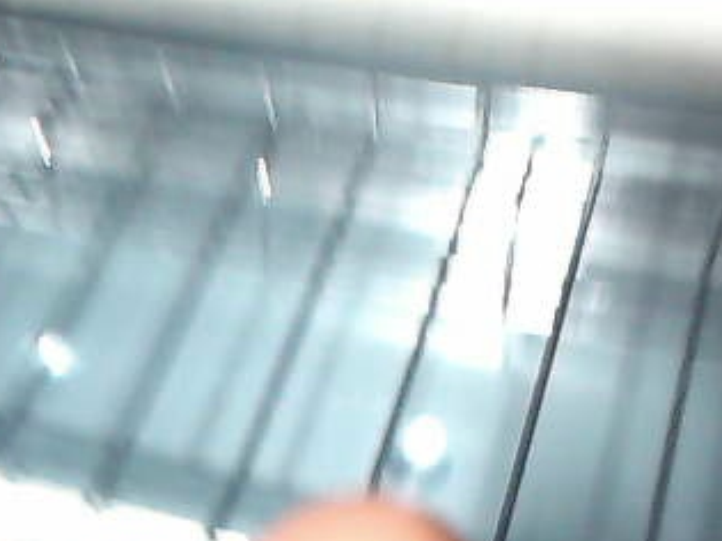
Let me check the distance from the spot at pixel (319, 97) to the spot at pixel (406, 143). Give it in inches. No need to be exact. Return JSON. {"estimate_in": 1}
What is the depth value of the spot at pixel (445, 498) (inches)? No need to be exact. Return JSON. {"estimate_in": 9}
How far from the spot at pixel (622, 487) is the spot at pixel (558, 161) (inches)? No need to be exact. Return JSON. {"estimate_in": 3}
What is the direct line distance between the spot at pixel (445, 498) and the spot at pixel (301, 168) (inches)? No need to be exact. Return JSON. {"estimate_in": 4}
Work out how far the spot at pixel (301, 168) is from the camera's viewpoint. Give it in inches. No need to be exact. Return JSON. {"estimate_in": 11}
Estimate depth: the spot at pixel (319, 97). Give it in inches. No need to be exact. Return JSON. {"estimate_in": 10}
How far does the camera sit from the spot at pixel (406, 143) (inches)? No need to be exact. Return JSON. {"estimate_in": 10}
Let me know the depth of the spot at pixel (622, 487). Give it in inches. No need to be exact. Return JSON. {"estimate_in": 9}
